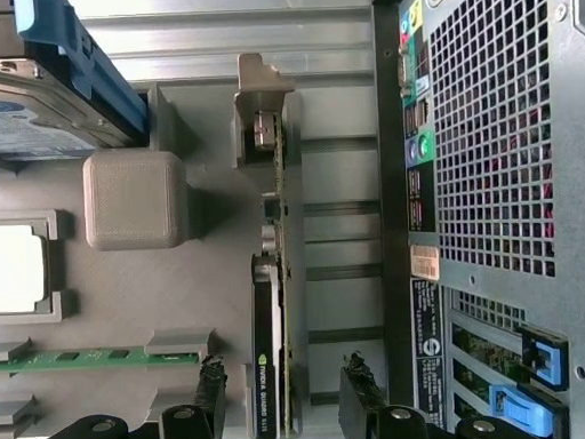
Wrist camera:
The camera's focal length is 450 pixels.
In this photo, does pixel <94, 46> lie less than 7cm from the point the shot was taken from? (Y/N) N
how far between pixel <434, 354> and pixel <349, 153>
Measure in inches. about 5.2in
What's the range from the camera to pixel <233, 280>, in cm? about 27.2cm
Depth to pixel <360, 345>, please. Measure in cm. about 28.3cm
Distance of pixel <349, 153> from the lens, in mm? about 285mm
